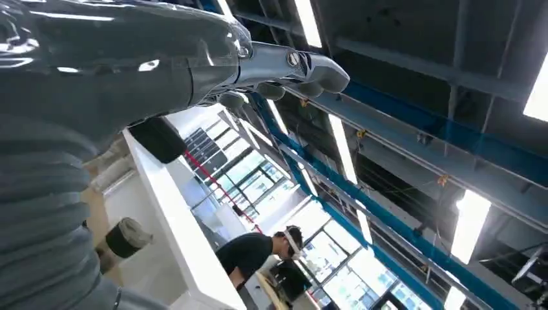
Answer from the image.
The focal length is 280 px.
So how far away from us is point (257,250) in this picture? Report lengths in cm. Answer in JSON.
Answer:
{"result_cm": 178.6}
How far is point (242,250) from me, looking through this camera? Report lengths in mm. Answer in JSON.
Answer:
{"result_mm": 1796}
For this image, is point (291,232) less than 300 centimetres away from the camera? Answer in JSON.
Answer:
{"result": true}
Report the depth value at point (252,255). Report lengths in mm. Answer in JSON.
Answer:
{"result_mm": 1768}
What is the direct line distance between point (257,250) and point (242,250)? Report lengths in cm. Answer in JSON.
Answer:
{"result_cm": 10.2}
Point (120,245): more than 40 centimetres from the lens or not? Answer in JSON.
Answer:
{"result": true}
